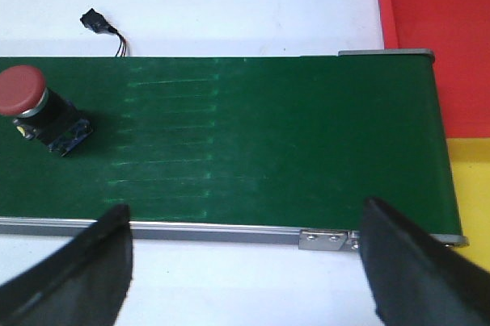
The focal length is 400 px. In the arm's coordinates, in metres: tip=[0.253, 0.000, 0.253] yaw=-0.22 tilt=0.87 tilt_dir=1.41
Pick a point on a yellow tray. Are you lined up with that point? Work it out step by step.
Yellow tray: at (477, 158)
Spot straight below the gripper: (275, 305)
Offset right in the picture ~ 0.184 m
Offset up in the picture ~ 0.115 m
Picture right, in the arm's axes = (cos(yaw), sin(yaw)) = (cos(-0.22), sin(-0.22)) = (0.976, -0.218)
Picture up, in the arm's axes = (-sin(yaw), cos(yaw)) = (0.218, 0.976)
Move = offset right * picture right + offset up * picture up = 0.184 * (0.976, -0.218) + 0.115 * (0.218, 0.976) = (0.205, 0.072) m
Goal = tip + move = (0.253, 0.000) + (0.205, 0.072) = (0.458, 0.072) m
Length of the move = sqrt(0.205**2 + 0.072**2) = 0.217 m
Lined up (within 0.02 m)? 0.217 >= 0.02, so no
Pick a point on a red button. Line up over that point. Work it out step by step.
Red button: at (15, 91)
Spot straight below the gripper: (275, 305)
Offset right in the picture ~ -0.165 m
Offset up in the picture ~ 0.122 m
Picture right, in the arm's axes = (cos(yaw), sin(yaw)) = (cos(-0.22), sin(-0.22)) = (0.976, -0.218)
Picture up, in the arm's axes = (-sin(yaw), cos(yaw)) = (0.218, 0.976)
Move = offset right * picture right + offset up * picture up = -0.165 * (0.976, -0.218) + 0.122 * (0.218, 0.976) = (-0.134, 0.155) m
Goal = tip + move = (0.253, 0.000) + (-0.134, 0.155) = (0.119, 0.155) m
Length of the move = sqrt((-0.134)**2 + 0.155**2) = 0.205 m
Lined up already (within 0.02 m)? 0.205 >= 0.02, so no
